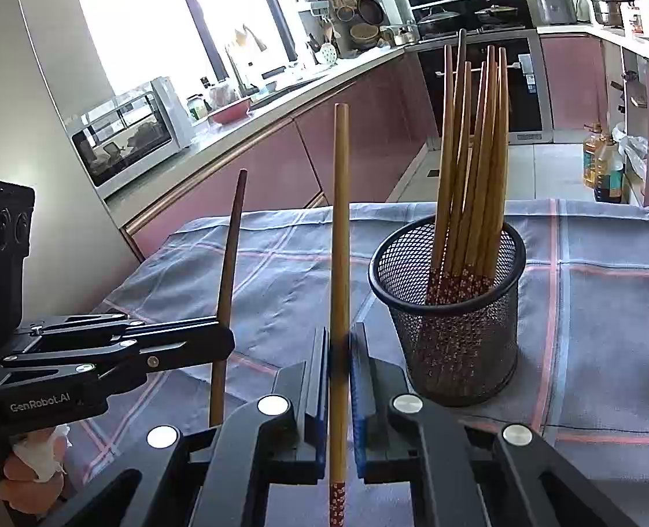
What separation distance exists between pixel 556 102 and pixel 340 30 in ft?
5.300

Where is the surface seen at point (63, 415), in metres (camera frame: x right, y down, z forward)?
(-0.087, 0.051, 0.087)

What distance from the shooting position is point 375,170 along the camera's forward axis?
1715 mm

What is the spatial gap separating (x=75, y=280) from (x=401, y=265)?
0.600m

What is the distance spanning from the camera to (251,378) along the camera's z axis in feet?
0.961

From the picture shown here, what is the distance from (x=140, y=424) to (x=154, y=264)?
32.3 cm

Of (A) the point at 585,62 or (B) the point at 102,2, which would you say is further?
(A) the point at 585,62

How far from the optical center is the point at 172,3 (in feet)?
4.410

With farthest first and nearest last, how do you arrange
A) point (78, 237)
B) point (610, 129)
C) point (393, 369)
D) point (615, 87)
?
point (610, 129)
point (615, 87)
point (78, 237)
point (393, 369)

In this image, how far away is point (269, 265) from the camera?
0.429 meters

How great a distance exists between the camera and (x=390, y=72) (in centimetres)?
189.1

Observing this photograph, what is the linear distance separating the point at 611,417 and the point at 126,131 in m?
1.104

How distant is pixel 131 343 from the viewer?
5.17 inches

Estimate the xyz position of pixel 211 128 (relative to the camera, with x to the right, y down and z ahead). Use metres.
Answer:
(-0.420, -0.492, 1.197)

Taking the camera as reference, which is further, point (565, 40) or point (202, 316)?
point (565, 40)

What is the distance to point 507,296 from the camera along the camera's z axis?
0.159 metres

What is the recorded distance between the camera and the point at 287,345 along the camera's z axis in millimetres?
311

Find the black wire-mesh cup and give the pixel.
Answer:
(449,311)
